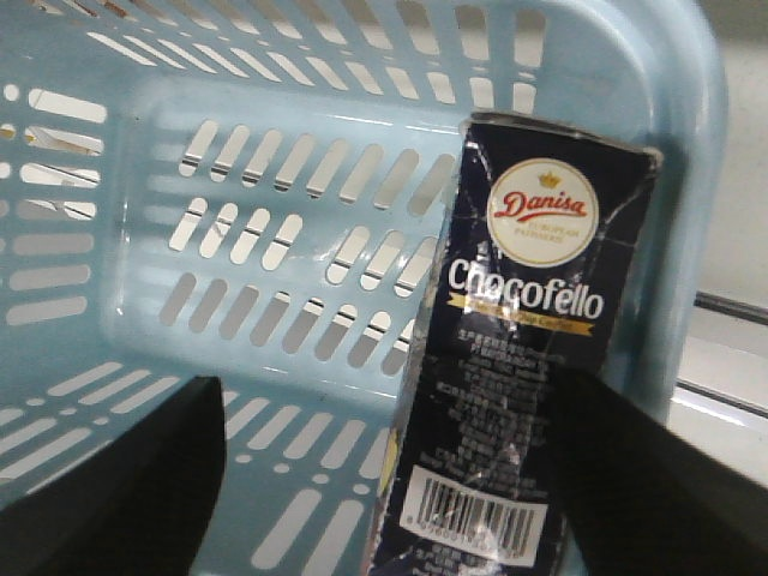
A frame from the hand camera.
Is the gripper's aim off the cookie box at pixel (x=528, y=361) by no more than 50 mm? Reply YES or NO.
YES.
